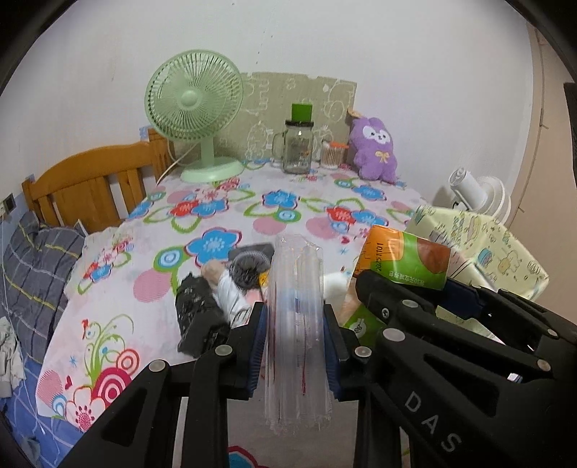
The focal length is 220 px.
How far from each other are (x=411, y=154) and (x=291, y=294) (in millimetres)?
808

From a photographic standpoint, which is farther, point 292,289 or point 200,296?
point 200,296

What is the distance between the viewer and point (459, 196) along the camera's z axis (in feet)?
2.072

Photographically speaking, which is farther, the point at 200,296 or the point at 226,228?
the point at 226,228

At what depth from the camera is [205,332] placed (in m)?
0.153

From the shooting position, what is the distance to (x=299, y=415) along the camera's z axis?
0.254 feet

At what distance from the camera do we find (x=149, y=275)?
251 millimetres

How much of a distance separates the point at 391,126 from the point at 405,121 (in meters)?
0.063

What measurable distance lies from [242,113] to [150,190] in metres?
0.408

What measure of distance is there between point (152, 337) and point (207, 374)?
175mm

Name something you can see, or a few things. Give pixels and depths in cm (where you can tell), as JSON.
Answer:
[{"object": "flowered cloth", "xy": [151, 259], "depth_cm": 27.3}, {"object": "clear straw pack", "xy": [296, 324]}]

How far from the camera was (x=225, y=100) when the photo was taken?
1.183 ft

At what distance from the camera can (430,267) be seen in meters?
0.104

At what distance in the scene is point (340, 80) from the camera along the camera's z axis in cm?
50.8

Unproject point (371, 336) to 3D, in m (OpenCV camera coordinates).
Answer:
(0.044, 0.046, 0.109)

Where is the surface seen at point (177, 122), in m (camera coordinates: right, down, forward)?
(-0.234, -0.266, 0.356)

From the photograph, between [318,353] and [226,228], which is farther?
[226,228]

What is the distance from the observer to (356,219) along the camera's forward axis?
38.5 cm
